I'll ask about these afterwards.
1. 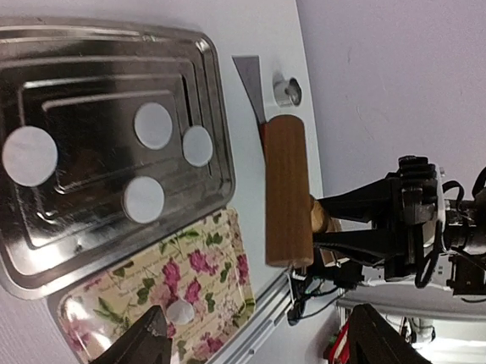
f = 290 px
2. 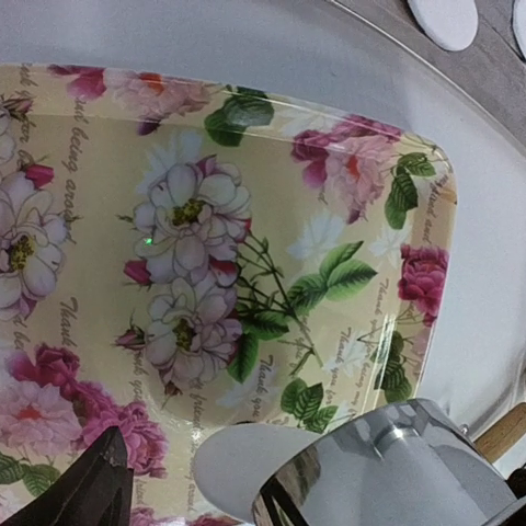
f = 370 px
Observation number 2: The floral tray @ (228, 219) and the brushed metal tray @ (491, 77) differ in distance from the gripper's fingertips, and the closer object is the floral tray.
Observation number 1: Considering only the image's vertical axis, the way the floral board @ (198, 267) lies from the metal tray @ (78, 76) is down.
